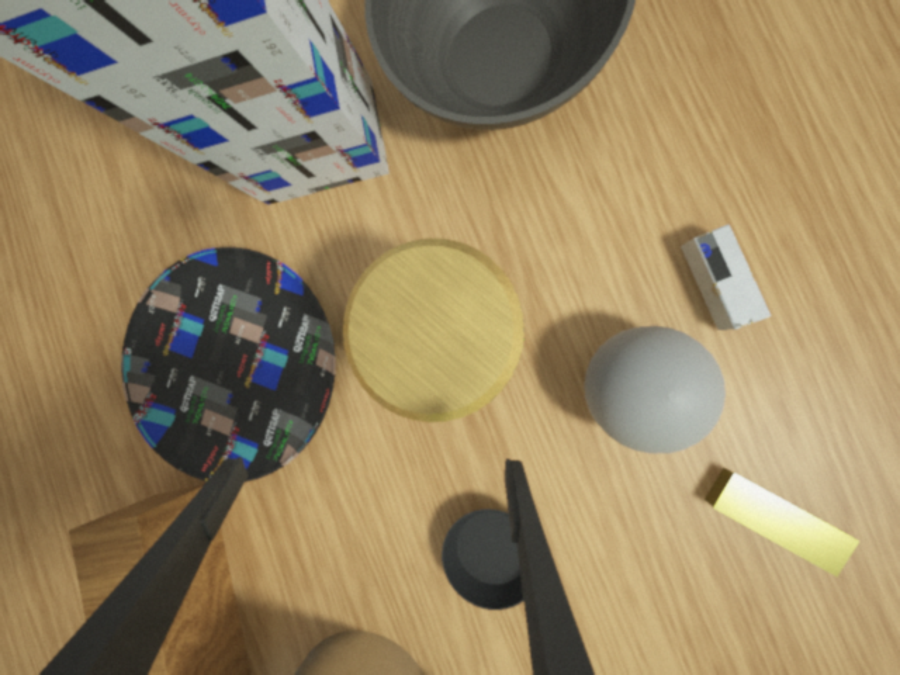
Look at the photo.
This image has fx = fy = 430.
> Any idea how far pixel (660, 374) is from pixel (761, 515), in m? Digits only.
0.117
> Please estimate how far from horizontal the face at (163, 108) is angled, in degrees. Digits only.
90
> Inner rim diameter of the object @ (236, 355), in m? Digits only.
0.155
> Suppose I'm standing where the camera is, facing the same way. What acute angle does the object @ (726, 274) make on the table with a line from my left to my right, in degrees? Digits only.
68
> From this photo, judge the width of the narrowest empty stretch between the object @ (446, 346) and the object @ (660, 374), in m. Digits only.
0.037
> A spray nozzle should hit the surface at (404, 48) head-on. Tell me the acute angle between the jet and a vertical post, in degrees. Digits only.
55
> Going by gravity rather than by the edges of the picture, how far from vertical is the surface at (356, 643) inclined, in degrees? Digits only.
0
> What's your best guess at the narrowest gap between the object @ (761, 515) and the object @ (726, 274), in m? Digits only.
0.080
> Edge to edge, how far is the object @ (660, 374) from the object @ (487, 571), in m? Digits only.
0.072
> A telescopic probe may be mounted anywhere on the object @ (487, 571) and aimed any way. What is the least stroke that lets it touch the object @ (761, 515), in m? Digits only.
0.100
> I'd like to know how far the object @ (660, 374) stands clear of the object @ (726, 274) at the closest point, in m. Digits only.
0.025
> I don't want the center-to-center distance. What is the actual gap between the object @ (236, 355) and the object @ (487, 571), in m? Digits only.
0.103
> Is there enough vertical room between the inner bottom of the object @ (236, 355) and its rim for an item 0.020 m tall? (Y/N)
N
